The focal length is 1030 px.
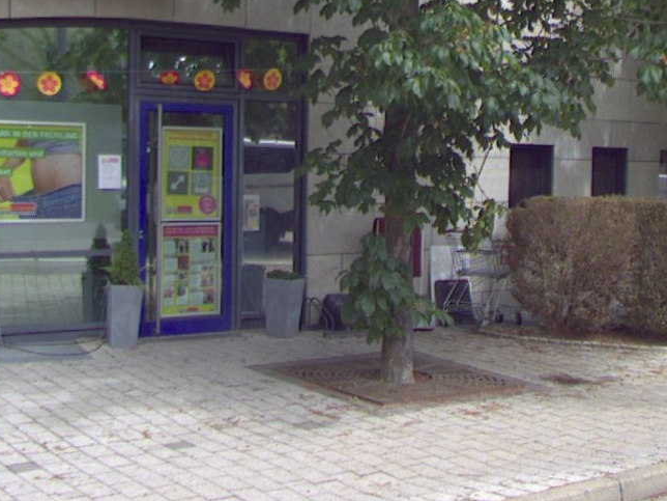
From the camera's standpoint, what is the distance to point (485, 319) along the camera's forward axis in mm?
10808

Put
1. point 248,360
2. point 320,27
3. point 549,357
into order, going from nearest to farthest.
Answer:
1. point 248,360
2. point 549,357
3. point 320,27

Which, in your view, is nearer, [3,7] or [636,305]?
[3,7]

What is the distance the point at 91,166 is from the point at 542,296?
4633mm

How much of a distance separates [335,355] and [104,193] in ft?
8.48

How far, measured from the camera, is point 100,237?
9843 mm

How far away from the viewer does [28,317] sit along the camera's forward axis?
9589 millimetres

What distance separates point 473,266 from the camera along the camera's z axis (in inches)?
460

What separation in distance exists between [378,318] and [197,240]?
2.76 metres

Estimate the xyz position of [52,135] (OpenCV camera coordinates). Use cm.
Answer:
(-254, -100, 927)

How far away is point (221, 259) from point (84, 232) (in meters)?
1.36

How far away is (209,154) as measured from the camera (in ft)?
32.9

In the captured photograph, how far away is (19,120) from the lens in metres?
9.14

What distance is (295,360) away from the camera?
882 cm

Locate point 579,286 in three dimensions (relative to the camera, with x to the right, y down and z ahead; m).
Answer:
(2.50, 0.35, 10.45)

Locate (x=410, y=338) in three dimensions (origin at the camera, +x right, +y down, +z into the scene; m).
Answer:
(0.76, 0.82, 10.06)

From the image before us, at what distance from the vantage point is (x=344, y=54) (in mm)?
7086

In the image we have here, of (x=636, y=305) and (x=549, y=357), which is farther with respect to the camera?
(x=636, y=305)

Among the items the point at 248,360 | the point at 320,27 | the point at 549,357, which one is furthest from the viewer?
the point at 320,27

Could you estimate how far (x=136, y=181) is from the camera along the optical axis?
9.65 m

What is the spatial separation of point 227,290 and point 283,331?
0.68 metres

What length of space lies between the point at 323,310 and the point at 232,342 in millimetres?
1335

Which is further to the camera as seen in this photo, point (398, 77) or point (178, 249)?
point (178, 249)
